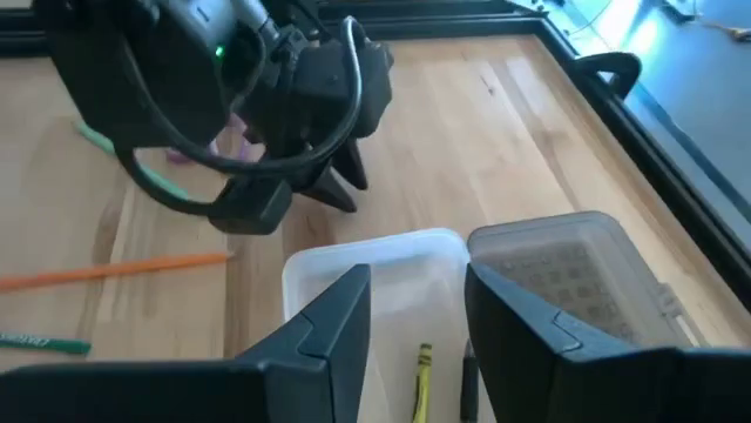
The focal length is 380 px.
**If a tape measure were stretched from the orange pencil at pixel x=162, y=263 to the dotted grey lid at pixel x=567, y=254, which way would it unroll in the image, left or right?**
right

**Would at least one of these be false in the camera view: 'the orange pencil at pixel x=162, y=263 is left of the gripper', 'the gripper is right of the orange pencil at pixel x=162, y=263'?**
no

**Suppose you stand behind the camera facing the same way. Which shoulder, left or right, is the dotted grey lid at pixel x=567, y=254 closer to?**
right

